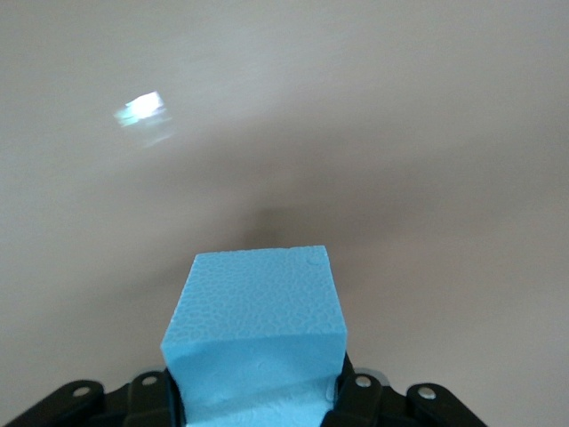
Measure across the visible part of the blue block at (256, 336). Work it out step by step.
True span: about 6.0 cm
Endpoints: (164, 336), (346, 336)
Span in the image = 346 - 164 = 182 px
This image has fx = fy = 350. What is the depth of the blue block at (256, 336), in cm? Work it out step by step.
Distance = focal length * true span / span in the image = 350 * 6.0 / 182 = 11.5 cm
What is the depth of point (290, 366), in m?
0.12
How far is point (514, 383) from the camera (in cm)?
33.3
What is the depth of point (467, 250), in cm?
28.4
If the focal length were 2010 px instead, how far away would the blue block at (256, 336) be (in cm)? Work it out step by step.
Distance = focal length * true span / span in the image = 2010 * 6.0 / 182 = 66.3 cm
